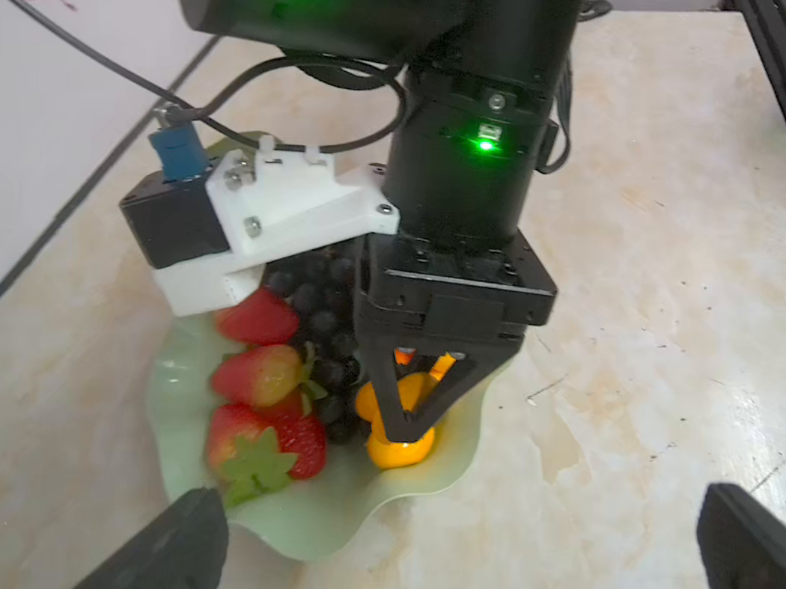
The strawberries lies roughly 9.4 inches from the fingertips.
